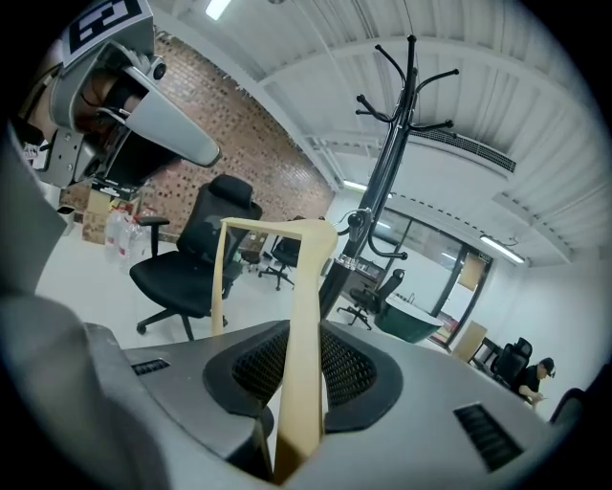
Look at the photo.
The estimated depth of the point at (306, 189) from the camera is 433.6 centimeters.
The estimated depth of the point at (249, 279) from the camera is 260.0 centimeters.
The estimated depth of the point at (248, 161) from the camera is 264.5 centimeters.
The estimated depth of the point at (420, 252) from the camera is 413.7 centimeters.
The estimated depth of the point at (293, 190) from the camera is 396.1 centimeters.
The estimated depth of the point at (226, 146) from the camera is 219.9 centimeters.
